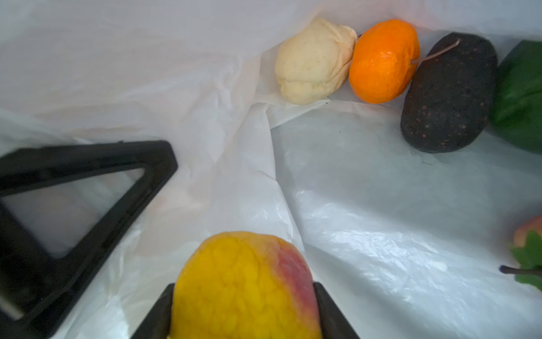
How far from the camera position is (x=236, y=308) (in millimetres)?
69

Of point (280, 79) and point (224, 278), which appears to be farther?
point (280, 79)

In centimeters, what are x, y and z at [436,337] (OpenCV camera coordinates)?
(13.6, 13.0, 20.4)

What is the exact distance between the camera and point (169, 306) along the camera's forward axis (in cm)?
7.7

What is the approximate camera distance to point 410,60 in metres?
0.193

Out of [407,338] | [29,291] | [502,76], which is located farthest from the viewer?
[407,338]

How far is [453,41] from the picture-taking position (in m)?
0.182

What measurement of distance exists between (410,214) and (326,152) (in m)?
0.093

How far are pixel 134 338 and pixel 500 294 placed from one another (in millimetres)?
255

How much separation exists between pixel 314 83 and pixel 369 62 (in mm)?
44

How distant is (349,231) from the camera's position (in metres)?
0.236

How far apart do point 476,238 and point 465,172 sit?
0.051 meters

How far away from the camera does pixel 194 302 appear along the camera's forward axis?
0.234ft

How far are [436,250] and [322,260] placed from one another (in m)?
0.097

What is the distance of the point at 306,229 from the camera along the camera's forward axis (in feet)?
0.825

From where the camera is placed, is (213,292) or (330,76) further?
(330,76)

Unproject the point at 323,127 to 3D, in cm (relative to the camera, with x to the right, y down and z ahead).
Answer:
(5.7, -4.3, 25.6)

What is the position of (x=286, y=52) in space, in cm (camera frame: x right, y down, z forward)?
(1.3, -10.2, 21.0)

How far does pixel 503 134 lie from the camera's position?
182mm

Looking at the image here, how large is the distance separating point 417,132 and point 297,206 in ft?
0.420

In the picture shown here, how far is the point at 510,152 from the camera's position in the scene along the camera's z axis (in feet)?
0.661

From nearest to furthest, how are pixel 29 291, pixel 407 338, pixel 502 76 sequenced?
pixel 29 291, pixel 502 76, pixel 407 338
